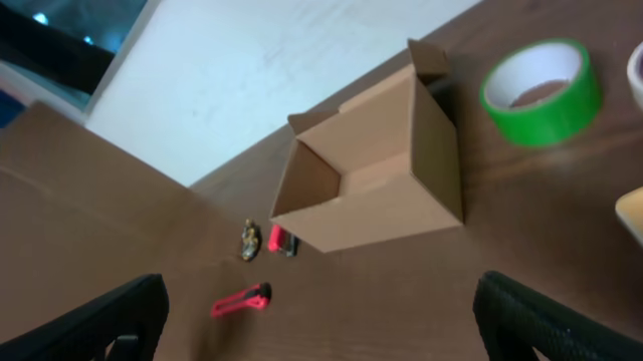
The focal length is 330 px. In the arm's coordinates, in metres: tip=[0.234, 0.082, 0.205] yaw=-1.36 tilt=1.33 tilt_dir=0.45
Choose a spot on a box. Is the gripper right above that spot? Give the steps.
Box: pixel (369, 191)
Spot straight below the gripper: below the image
Offset right in the image ≈ -0.050 m
Offset up in the image ≈ 0.158 m
Image right, in the arm's axes = (cos(yaw), sin(yaw)) = (cos(-1.36), sin(-1.36)) = (0.209, -0.978)
Image up, in the arm's axes = (-sin(yaw), cos(yaw)) = (0.978, 0.209)
Move = offset right × image right + offset up × image up = -0.050 × (0.209, -0.978) + 0.158 × (0.978, 0.209) = (0.144, 0.082) m
Target = tip + move = (0.234, 0.082) + (0.144, 0.082) = (0.378, 0.164) m
Distance to move = √(0.144² + 0.082²) = 0.166 m
Lined up (within 0.02 m)? 0.166 ≥ 0.02, so no
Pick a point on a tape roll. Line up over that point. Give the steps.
Tape roll: pixel (546, 69)
Spot straight below the gripper: below the image
Offset right in the image ≈ 0.124 m
Offset up in the image ≈ 0.263 m
Image right, in the arm's axes = (cos(yaw), sin(yaw)) = (cos(-1.36), sin(-1.36)) = (0.209, -0.978)
Image up, in the arm's axes = (-sin(yaw), cos(yaw)) = (0.978, 0.209)
Move = offset right × image right + offset up × image up = 0.124 × (0.209, -0.978) + 0.263 × (0.978, 0.209) = (0.283, -0.066) m
Target = tip + move = (0.234, 0.082) + (0.283, -0.066) = (0.517, 0.016) m
Distance to move = √(0.283² + (-0.066)²) = 0.291 m
Lined up before the move (within 0.02 m)? 0.291 ≥ 0.02, so no
